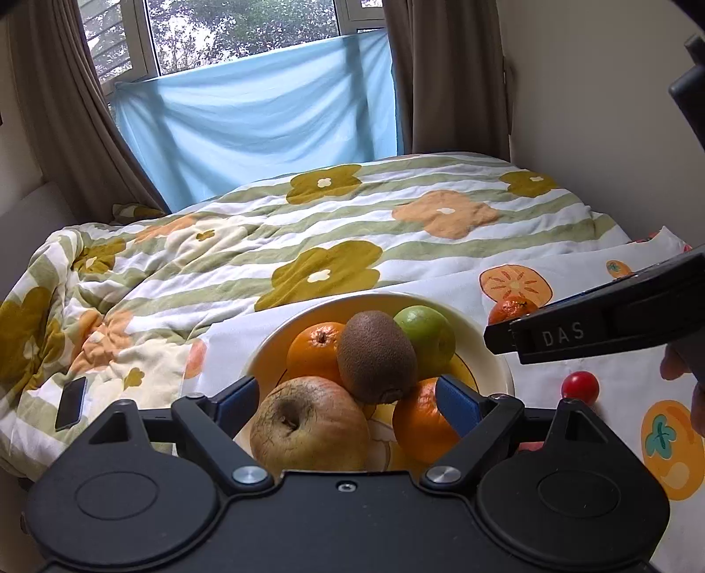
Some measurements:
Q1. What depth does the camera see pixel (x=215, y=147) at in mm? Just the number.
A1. 1307

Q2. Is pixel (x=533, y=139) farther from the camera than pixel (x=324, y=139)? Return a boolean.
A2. false

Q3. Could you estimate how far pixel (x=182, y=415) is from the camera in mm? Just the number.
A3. 84

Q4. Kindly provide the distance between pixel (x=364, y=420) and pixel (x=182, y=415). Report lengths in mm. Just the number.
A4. 116

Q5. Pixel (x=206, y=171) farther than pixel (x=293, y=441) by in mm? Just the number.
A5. 1198

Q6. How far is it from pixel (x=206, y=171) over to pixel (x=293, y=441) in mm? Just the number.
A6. 1531

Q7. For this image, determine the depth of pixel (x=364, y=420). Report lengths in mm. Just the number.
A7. 180

